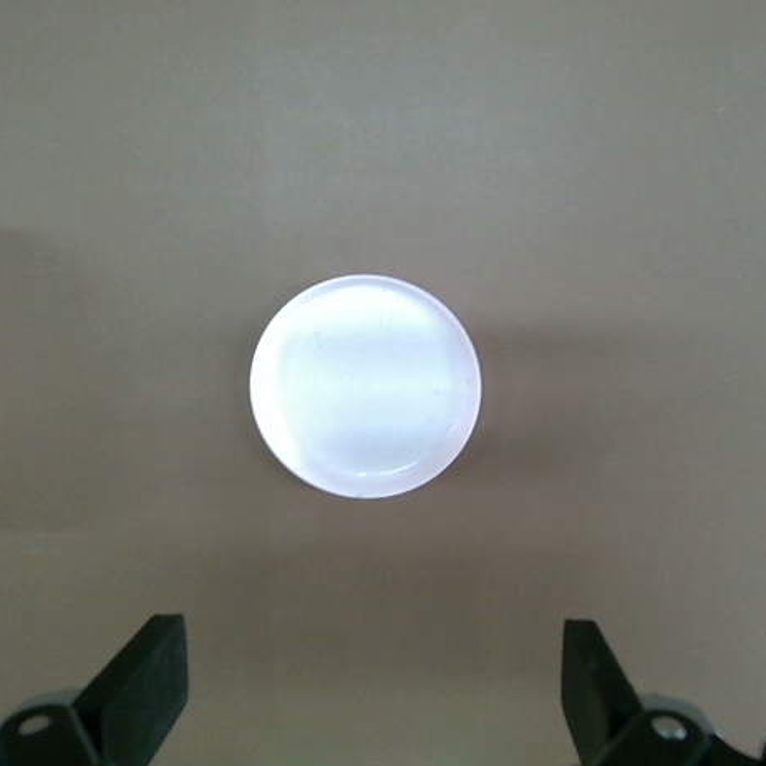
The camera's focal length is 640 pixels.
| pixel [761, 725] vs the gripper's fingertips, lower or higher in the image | lower |
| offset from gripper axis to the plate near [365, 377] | 3.4 centimeters to the left, 3.6 centimeters up |
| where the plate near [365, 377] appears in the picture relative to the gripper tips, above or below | above |
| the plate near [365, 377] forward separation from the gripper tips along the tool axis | 37.4 centimeters |
